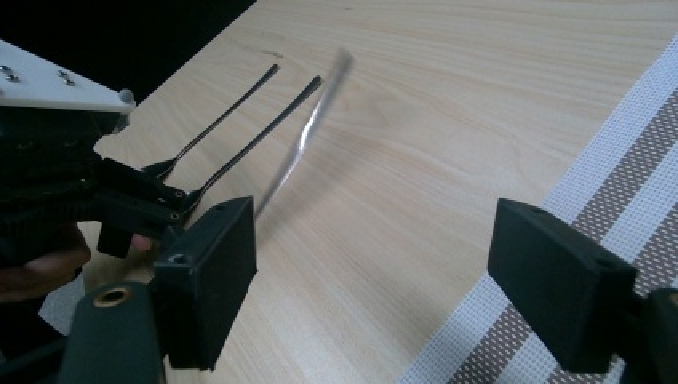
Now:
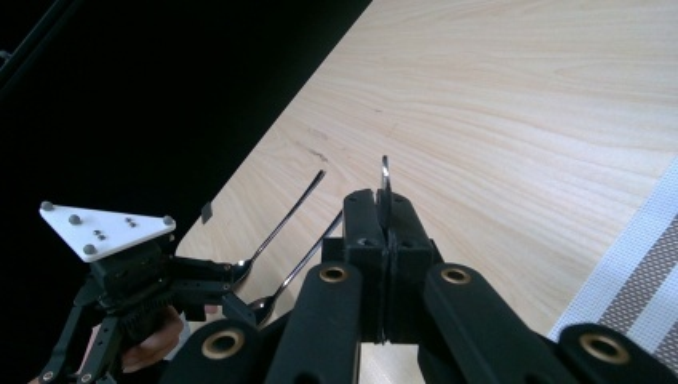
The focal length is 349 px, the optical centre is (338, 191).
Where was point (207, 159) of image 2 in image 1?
hidden
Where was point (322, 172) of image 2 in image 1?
[276, 66]
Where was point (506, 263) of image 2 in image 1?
[506, 118]
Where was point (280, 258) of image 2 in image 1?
[213, 152]
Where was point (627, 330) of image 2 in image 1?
[662, 159]
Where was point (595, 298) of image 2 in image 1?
[620, 134]
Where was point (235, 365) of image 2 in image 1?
on the gripper
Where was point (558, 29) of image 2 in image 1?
out of view
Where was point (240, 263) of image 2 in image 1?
[160, 162]
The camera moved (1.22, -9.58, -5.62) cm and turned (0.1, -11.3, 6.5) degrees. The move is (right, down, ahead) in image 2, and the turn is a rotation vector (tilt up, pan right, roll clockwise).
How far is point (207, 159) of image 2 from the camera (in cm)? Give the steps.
Match in image 1: hidden, so can't triangulate
Estimated depth ≈ 105.0 cm
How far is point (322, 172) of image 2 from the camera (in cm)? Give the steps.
Match in image 1: (276, 66)
Lens distortion: small
Without the rotation = (276, 66) rotated by (-0.1, 11.3, -6.5) degrees = (332, 73)
Parallax in y = 73 − 172 = -99 px
Pixels from centre = 73 − 191 = -118 px
Depth = (focal length × move down − pixels from centre × move ahead) / parallax = (349 × (-9.58) − (-118) × (-5.62)) / (-99) = (-3343.42 − 663.16) / (-99) = -4006.58 / (-99) = 40.5 cm
